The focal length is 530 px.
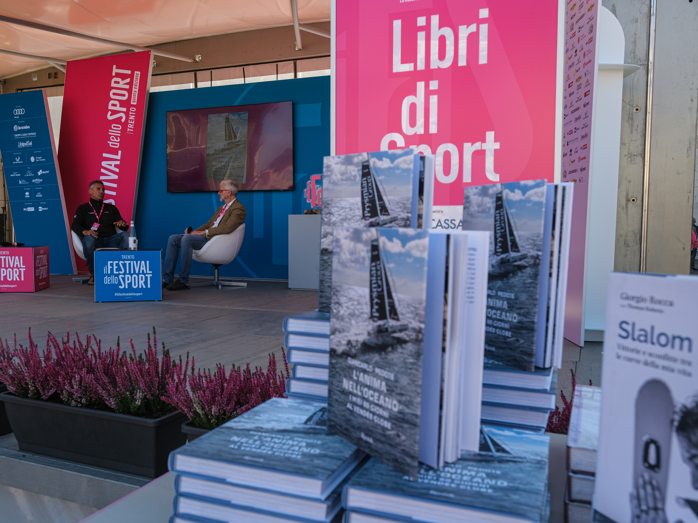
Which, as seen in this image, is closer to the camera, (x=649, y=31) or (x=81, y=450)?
(x=81, y=450)

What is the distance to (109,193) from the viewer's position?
7.52 m

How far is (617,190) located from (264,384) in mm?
2885

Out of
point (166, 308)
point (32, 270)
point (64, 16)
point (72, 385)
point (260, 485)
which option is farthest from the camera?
point (64, 16)

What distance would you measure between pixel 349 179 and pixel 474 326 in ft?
1.19

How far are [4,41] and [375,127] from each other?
8.88 m

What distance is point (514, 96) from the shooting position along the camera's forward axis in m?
2.06

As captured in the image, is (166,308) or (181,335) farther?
(166,308)

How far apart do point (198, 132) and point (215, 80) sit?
6.46 ft

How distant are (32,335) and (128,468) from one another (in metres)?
2.48

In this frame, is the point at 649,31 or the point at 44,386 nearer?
the point at 44,386

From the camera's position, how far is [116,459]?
4.44ft

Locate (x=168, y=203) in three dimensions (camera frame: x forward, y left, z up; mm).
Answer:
(7759, 2629, 847)

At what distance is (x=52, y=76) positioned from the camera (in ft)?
33.3

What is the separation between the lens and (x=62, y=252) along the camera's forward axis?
7.58 metres

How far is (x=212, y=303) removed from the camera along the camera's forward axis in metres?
4.94

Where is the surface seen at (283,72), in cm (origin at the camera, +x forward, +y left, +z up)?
(857, 104, 303)

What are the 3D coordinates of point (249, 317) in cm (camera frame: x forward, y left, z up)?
(416, 78, -44)

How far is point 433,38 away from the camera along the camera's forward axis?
2083mm

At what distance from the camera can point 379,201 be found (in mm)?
830

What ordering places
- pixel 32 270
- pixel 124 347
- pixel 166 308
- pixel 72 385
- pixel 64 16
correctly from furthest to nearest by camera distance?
pixel 64 16 > pixel 32 270 > pixel 166 308 > pixel 124 347 > pixel 72 385

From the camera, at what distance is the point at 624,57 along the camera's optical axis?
3439mm

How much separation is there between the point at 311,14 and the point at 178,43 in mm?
2866
